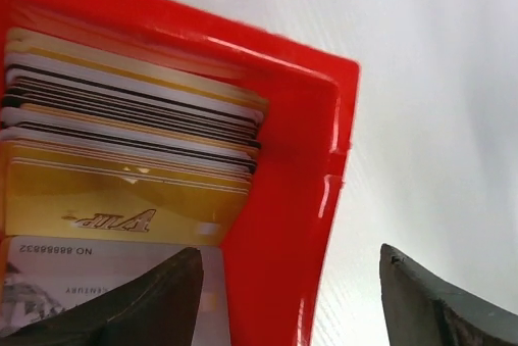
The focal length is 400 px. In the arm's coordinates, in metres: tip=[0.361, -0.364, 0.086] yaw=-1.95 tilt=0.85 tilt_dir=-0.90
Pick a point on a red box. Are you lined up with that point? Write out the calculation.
Red box: at (275, 243)
Where the gripper would land, going straight down: (289, 257)
Gap right in the image ~ -0.002 m
Gap up in the image ~ 0.003 m
Image right, in the arm's axes = (cos(yaw), sin(yaw)) = (cos(-1.95), sin(-1.95)) = (-0.370, -0.929)
Image up, in the arm's axes = (-sin(yaw), cos(yaw)) = (0.929, -0.370)
Move = gap right * image right + gap up * image up = -0.002 * (-0.370, -0.929) + 0.003 * (0.929, -0.370) = (0.004, 0.001) m
New position = tip + move = (0.361, -0.364) + (0.004, 0.001) = (0.365, -0.363) m
Distance to move = sqrt(0.004**2 + 0.001**2) = 0.004 m
Lined up (within 0.02 m)? 0.004 < 0.02, so yes
